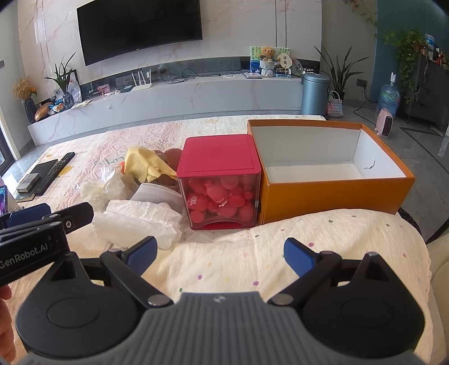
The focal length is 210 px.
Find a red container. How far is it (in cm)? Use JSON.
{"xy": [219, 169], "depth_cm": 28.8}
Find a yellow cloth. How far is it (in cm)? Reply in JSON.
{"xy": [142, 162], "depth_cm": 34.6}
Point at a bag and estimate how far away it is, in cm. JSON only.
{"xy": [334, 104], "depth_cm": 160.9}
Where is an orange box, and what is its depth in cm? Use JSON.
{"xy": [318, 165], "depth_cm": 46.7}
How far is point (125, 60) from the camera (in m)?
1.61
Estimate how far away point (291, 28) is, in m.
1.47
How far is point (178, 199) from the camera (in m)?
0.35
